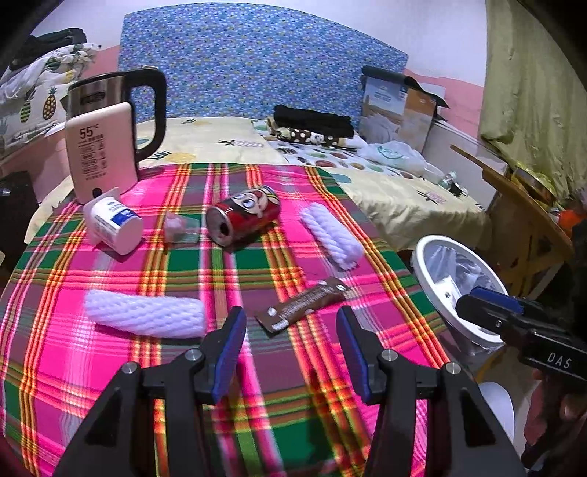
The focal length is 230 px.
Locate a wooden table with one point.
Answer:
(521, 206)

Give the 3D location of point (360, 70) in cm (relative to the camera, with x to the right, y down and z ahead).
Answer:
(47.2, -122.0, 109.7)

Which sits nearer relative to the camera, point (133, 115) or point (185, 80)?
point (133, 115)

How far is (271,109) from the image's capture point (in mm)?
1195

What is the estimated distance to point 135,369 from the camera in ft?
0.201

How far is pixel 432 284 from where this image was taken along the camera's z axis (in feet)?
0.848

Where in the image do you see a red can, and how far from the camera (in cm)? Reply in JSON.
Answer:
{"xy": [242, 219], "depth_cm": 23.4}

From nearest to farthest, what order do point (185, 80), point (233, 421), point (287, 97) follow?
point (233, 421) → point (185, 80) → point (287, 97)

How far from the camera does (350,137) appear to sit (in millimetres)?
1054

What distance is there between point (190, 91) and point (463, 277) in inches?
58.90

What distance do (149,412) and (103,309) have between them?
128mm

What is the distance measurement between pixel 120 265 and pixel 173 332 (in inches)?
4.75

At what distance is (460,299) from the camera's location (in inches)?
4.94

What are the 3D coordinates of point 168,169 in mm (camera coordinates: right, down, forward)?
(-240, -165, 379)

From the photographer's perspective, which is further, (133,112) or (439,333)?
(133,112)

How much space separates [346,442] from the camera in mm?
117

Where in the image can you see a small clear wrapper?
(180, 229)

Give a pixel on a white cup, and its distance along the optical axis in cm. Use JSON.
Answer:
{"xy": [114, 226], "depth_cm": 18.1}

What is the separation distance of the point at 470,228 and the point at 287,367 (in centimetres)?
106.1

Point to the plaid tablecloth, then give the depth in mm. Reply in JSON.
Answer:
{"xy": [191, 264], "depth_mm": 222}

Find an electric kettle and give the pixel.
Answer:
(106, 136)

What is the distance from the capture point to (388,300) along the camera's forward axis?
0.234 m

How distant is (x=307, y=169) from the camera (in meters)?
0.470
